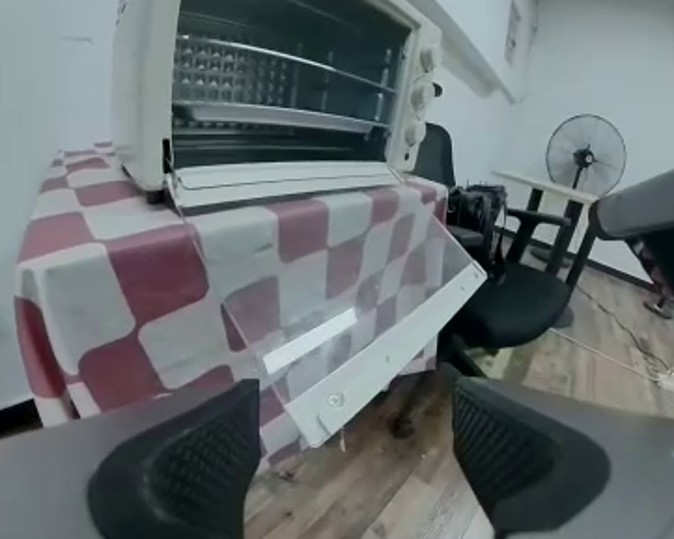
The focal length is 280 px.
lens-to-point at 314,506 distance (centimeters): 59
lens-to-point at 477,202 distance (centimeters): 73
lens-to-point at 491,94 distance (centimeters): 195
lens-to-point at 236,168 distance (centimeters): 25
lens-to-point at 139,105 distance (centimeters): 17
